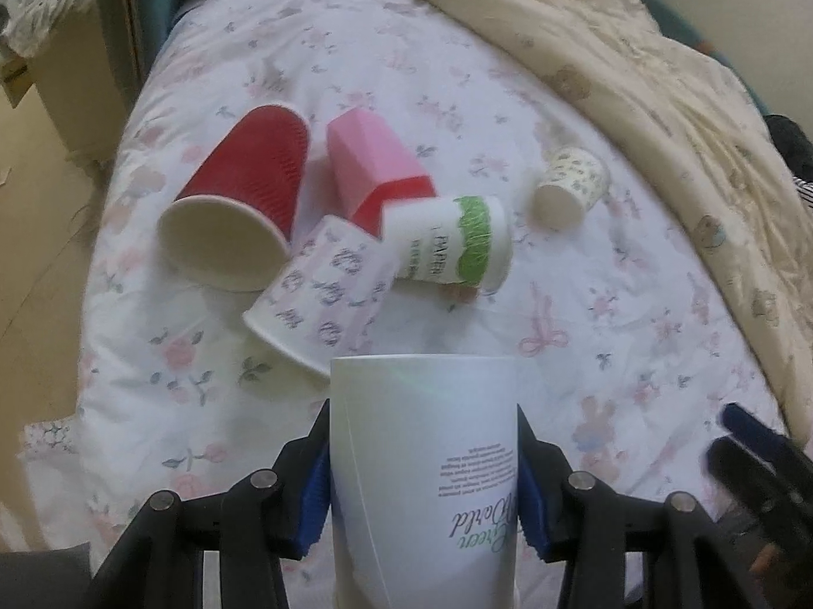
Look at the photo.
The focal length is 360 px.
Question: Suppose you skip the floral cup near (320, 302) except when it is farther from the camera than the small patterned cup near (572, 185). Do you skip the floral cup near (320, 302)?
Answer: Yes

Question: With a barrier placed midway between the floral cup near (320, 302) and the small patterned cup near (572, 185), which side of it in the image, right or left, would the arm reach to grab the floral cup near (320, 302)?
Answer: Left

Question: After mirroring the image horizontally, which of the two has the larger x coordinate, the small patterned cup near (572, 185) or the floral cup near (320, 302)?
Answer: The floral cup

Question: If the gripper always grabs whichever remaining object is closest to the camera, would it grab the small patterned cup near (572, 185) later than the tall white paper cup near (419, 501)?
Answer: Yes

